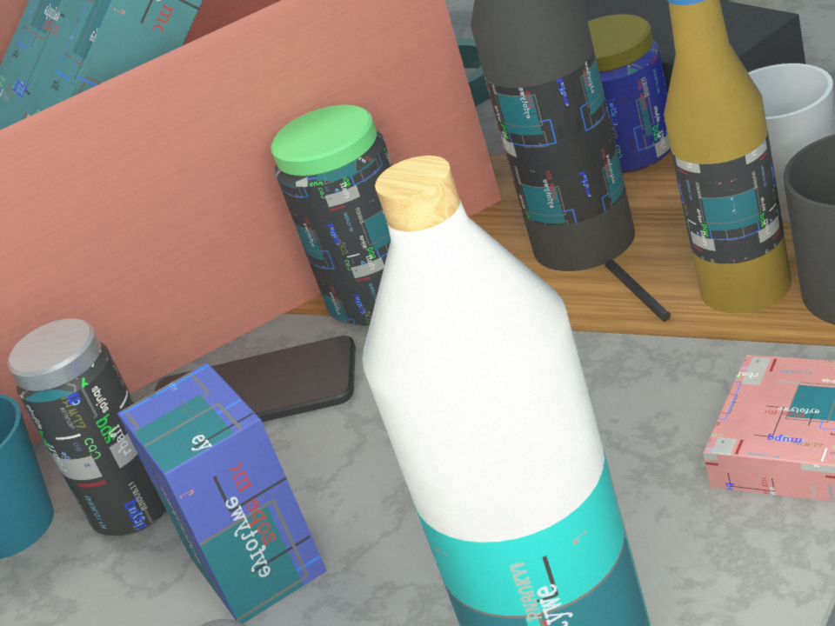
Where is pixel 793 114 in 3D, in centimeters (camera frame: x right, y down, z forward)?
(24.7, -13.0, 95.6)

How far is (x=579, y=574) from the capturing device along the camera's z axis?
0.635 m

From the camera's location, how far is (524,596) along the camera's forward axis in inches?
24.97

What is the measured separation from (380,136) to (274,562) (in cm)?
32.4

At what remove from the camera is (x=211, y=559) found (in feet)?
2.671

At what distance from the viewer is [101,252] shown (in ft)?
3.327

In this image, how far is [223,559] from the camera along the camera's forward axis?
0.818 m

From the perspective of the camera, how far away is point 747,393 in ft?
2.764

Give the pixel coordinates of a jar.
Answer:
(337,203)

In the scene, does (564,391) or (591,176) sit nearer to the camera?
(564,391)

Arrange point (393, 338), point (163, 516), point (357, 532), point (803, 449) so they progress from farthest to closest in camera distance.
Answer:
point (163, 516) → point (357, 532) → point (803, 449) → point (393, 338)

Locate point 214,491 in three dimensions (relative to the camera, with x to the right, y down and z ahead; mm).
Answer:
(-111, 98, 797)

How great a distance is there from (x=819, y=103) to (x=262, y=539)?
46.2cm

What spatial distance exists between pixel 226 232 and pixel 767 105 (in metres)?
0.395

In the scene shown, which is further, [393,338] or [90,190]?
[90,190]

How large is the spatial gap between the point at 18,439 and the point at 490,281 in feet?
1.516

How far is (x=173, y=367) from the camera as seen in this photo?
3.535 ft

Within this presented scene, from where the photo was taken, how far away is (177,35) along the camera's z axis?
1.050m
